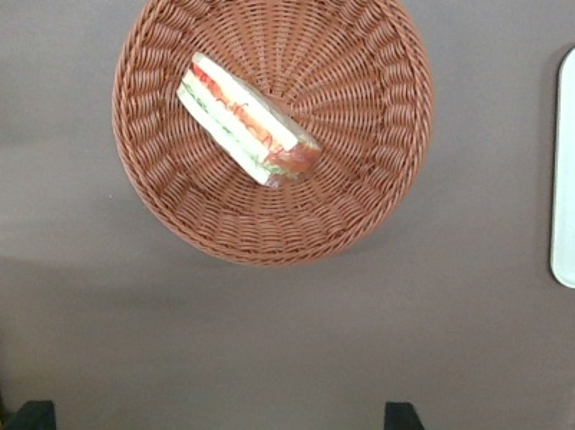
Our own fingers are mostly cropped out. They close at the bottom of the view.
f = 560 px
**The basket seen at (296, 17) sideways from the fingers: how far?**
42mm right

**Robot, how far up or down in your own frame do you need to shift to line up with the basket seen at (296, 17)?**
191mm up

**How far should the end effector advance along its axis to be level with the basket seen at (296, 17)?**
About 395mm

